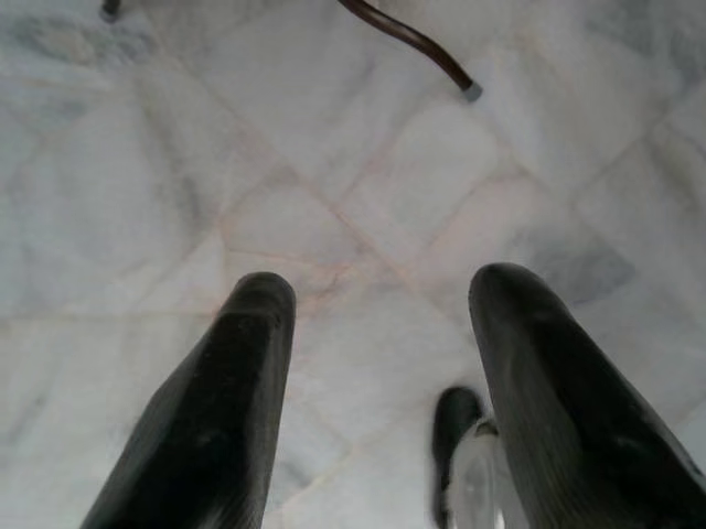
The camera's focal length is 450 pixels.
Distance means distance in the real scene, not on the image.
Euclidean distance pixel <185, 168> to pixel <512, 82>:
52 centimetres
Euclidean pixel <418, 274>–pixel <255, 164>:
30 centimetres
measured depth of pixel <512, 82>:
69 centimetres
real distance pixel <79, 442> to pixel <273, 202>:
44 centimetres
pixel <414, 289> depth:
64 centimetres
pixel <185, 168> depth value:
69 centimetres
